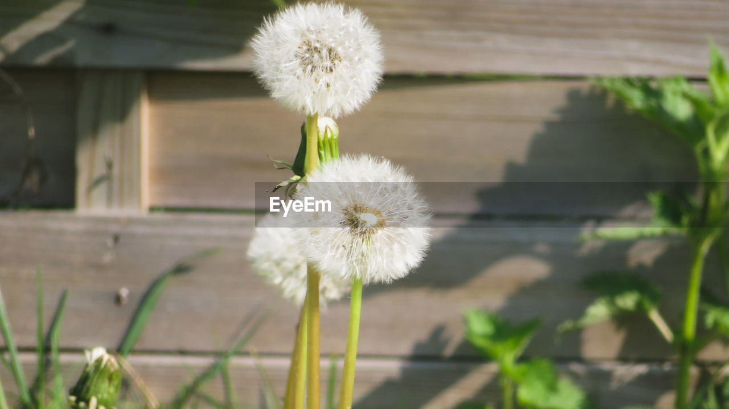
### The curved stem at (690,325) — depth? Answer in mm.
278 mm

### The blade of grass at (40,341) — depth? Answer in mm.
217 mm

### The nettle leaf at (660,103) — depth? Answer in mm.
269 mm

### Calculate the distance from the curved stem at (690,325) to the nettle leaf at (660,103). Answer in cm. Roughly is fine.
10 cm

